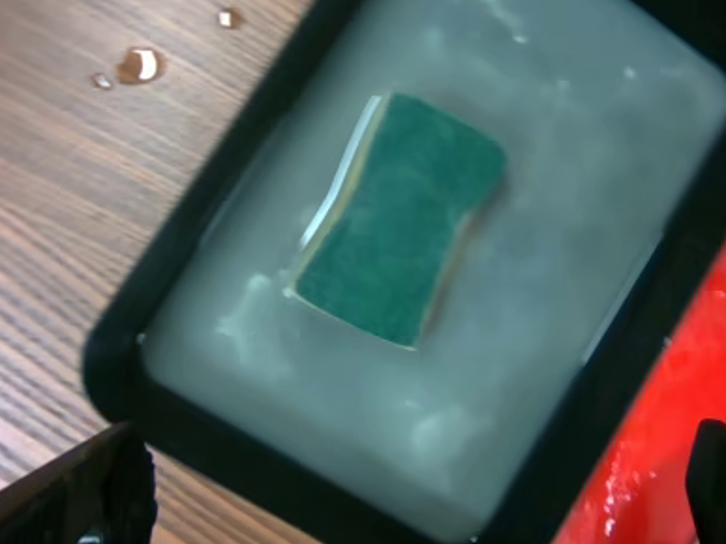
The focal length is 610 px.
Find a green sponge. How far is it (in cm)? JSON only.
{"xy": [426, 164], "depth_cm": 23.7}
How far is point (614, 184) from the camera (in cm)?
27.9
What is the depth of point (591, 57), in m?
0.28
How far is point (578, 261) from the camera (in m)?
0.28
